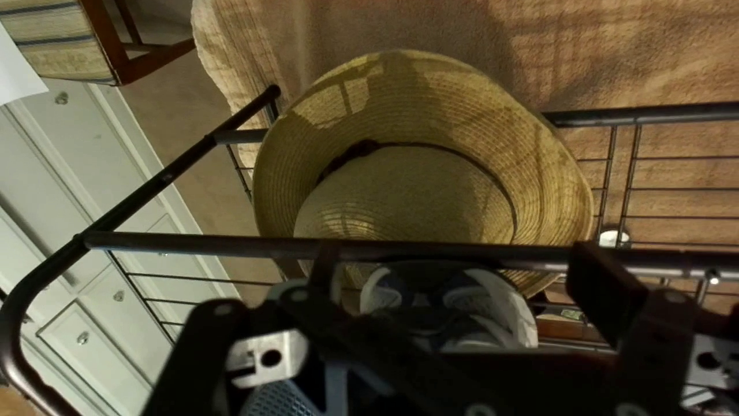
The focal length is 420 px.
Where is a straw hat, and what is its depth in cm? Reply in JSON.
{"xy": [406, 156], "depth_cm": 35.1}
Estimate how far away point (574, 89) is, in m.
0.456
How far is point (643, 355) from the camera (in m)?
0.086
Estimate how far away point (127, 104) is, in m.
1.695
